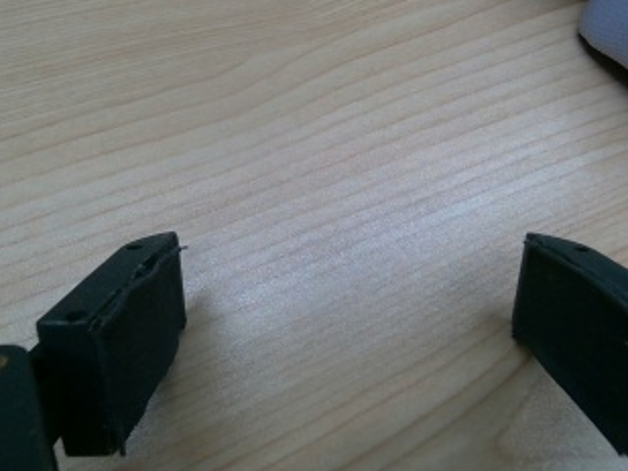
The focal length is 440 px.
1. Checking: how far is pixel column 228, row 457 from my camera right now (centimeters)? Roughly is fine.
~9 cm
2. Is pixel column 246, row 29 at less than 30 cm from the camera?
Yes
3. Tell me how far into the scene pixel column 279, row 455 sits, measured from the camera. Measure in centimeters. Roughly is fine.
~9 cm
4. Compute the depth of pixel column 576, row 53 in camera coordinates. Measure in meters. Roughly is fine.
~0.15 m
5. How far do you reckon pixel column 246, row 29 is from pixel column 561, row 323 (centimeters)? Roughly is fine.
~13 cm
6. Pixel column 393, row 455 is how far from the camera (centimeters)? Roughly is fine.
~9 cm
